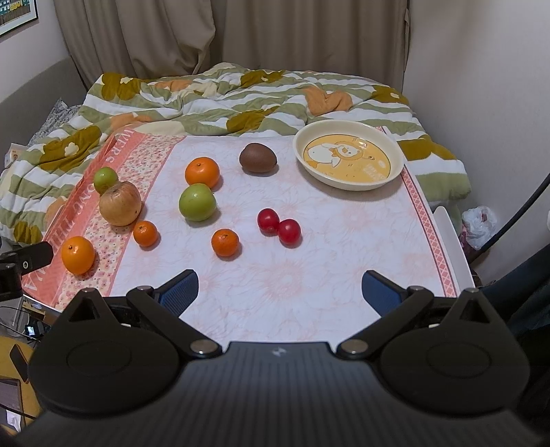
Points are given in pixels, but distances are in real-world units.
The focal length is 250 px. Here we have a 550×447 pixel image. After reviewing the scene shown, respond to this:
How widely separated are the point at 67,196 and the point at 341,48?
1.60 m

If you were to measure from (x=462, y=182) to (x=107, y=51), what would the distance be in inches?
77.03

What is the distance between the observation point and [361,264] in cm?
32.0

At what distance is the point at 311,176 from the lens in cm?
43.6

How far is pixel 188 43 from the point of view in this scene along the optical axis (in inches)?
45.25

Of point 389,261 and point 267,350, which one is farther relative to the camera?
point 389,261

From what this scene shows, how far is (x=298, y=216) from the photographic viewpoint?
1.234 feet

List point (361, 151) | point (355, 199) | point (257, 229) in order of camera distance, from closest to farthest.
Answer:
point (257, 229)
point (355, 199)
point (361, 151)

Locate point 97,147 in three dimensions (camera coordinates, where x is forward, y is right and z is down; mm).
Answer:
(894, -791, -279)

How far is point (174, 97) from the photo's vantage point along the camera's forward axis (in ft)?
3.38

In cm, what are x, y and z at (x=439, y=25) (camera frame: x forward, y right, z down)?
(75.9, 74.1, -85.1)

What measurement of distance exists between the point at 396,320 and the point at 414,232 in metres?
0.33

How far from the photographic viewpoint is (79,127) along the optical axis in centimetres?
91.2

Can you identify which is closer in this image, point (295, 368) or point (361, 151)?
point (295, 368)

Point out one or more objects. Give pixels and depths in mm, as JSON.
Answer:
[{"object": "worktop", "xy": [309, 274], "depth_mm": 314}]

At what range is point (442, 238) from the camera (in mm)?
322

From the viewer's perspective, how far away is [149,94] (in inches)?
39.92

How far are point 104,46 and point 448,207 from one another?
198.8cm
